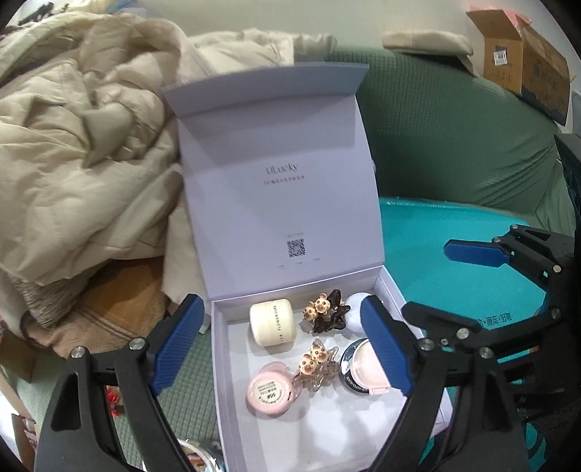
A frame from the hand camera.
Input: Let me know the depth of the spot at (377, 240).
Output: 26.5 centimetres
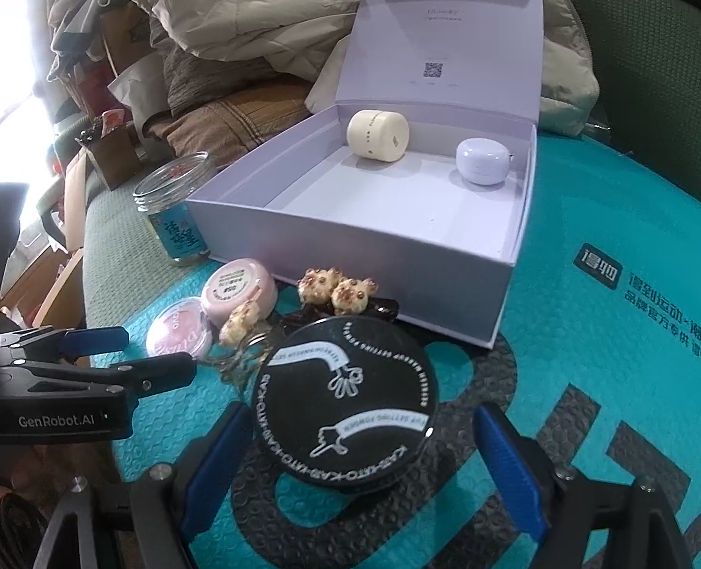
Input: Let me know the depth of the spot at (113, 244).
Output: 32.7 centimetres
